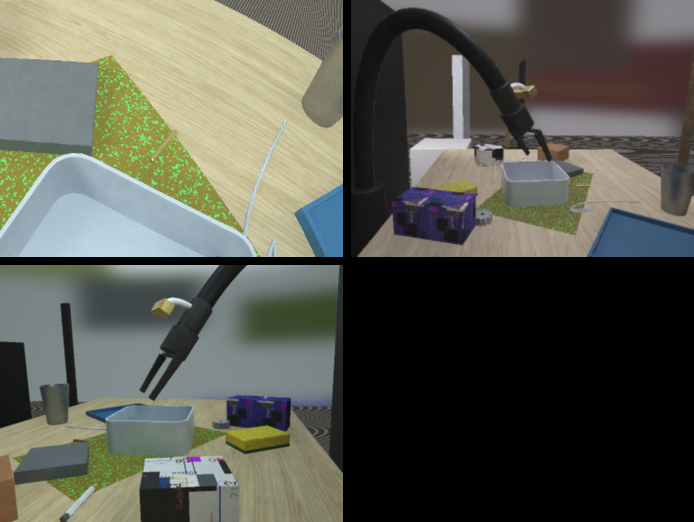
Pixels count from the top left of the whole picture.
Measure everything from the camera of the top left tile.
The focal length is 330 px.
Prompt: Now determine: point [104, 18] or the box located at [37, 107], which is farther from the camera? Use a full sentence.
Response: Given point [104, 18] and the box located at [37, 107], the farther one from the lens is point [104, 18].

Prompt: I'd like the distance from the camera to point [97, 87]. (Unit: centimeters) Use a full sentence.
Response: Seen from the camera, point [97, 87] lies at a depth of 35.2 cm.

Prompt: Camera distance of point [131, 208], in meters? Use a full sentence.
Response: The camera sees point [131, 208] at a depth of 0.257 m.

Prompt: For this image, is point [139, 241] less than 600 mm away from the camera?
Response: yes

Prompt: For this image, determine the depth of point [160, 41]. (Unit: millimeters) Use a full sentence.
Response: Point [160, 41] lies at roughly 424 mm from the camera.

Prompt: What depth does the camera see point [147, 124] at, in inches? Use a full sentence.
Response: From the lens, point [147, 124] is about 13.4 in away.

